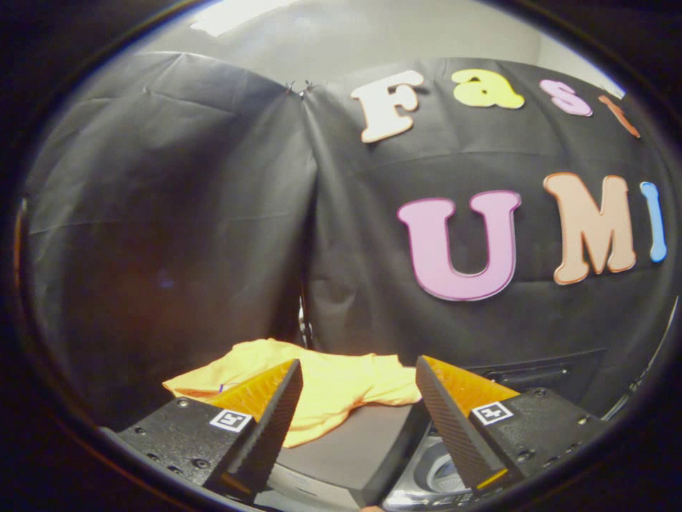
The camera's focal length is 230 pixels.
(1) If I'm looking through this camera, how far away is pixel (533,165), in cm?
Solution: It's about 38.3 centimetres away.
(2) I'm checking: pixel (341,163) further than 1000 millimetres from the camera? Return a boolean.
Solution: false
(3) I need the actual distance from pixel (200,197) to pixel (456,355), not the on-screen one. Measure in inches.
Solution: It's about 32.3 inches.
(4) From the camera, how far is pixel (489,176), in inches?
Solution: 17.7 inches.
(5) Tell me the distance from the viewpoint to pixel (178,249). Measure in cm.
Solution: 45.7 centimetres.
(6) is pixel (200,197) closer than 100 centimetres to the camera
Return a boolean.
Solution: true
